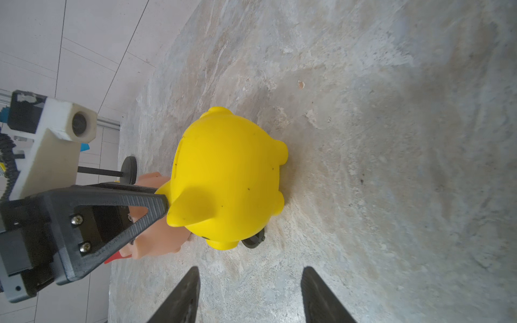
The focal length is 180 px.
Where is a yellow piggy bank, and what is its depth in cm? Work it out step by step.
Pixel: (225, 197)
Endpoints: (200, 236), (256, 125)
Apparent span = √((256 - 200)² + (236 - 125)²) = 124 px
Physical span ≈ 9.9 cm
Depth = focal length × physical span / apparent span = 180 × 9.9 / 124 = 14.4 cm
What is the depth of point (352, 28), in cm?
17.5
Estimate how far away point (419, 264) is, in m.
0.126
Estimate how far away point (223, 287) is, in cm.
25.3
